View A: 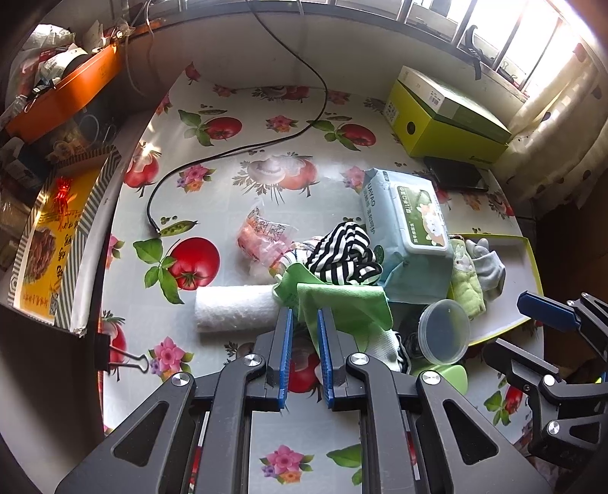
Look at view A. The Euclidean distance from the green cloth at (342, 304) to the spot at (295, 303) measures 5 cm.
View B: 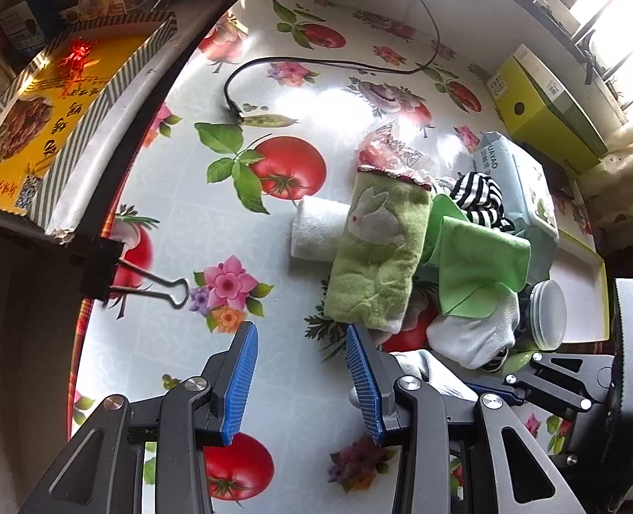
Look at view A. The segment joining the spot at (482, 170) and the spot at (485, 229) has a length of 20 cm.
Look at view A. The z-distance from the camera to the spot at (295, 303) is 22 cm.
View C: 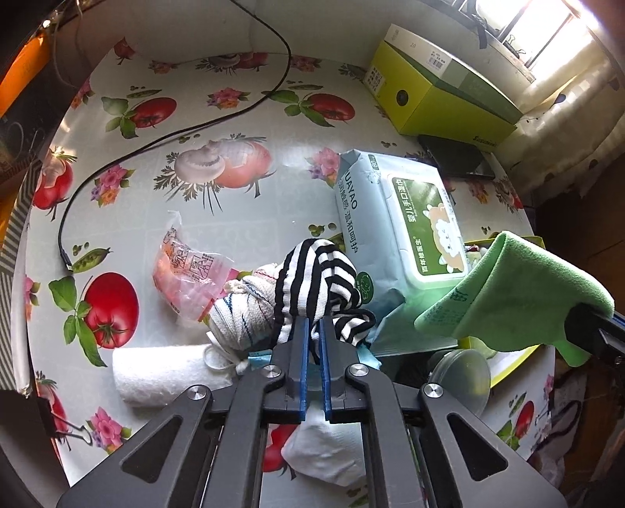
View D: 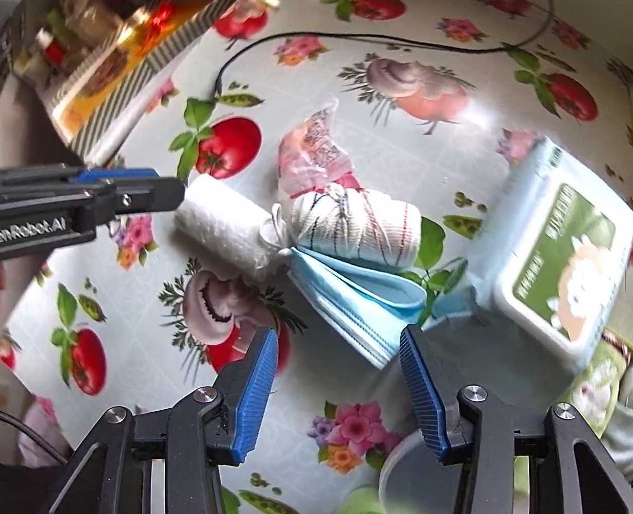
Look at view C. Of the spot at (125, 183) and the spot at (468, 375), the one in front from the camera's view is the spot at (468, 375).
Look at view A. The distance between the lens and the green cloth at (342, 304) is 20 cm.
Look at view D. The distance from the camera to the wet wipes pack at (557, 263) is 12 cm.
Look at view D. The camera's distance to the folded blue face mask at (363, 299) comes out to 17 cm.
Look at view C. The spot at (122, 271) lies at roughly 16 cm from the camera.
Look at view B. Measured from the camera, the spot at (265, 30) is 28 cm away.
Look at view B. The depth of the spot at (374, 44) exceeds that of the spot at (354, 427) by 15 cm.
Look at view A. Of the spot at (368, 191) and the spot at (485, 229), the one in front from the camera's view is the spot at (368, 191).
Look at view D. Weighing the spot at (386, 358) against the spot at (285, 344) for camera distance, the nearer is the spot at (386, 358).
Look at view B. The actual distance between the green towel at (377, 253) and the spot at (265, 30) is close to 32 cm.
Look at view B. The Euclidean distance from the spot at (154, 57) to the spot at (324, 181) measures 28 cm.
